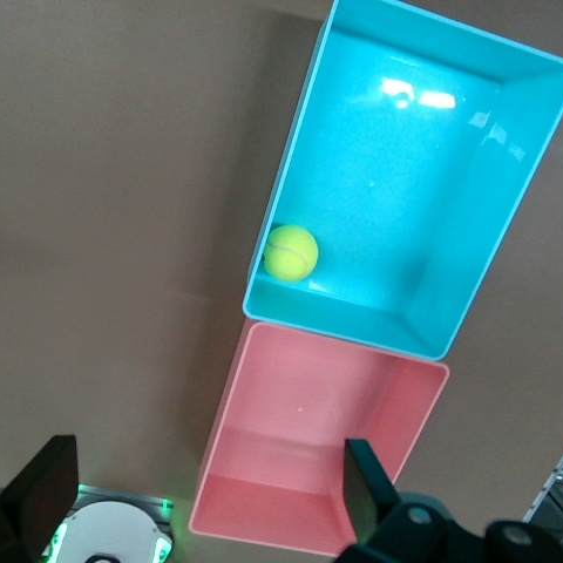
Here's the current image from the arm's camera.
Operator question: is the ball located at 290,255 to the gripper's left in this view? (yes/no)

No.

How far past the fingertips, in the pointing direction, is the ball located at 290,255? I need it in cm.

34.8 cm.

